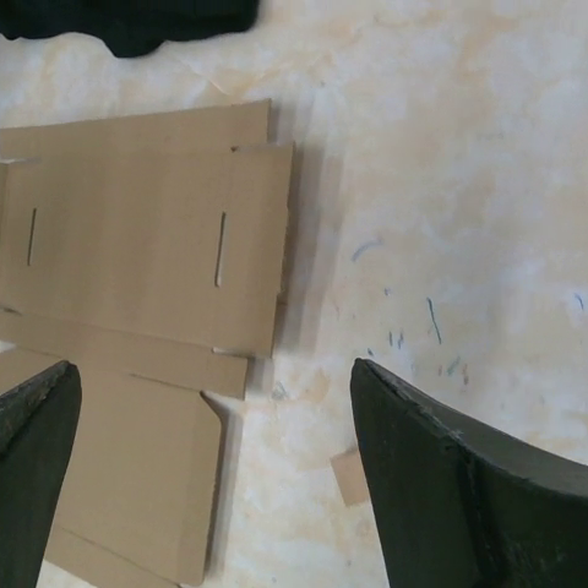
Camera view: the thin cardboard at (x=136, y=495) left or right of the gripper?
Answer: Should be left.
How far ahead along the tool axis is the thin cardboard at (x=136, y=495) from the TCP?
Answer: Roughly 55 millimeters ahead of the tips.
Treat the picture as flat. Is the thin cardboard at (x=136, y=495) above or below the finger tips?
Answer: The thin cardboard at (x=136, y=495) appears below the finger tips in the picture.
